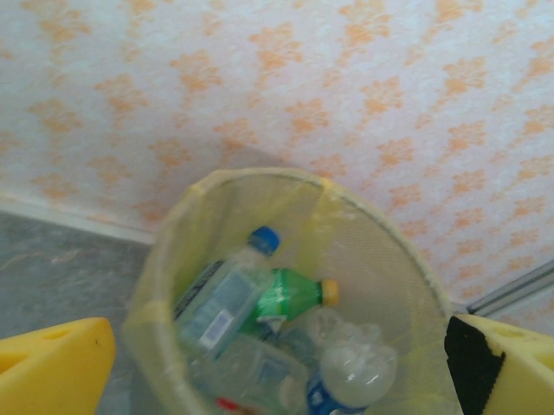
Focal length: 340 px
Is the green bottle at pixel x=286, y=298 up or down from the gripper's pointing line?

Down.

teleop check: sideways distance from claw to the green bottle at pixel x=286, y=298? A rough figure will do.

10 millimeters to the right.

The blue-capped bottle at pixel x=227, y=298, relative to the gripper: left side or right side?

Left.

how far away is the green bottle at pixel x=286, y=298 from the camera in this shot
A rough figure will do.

376 millimeters.

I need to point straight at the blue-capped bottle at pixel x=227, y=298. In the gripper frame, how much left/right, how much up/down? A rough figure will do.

45 millimeters to the left, 137 millimeters down.

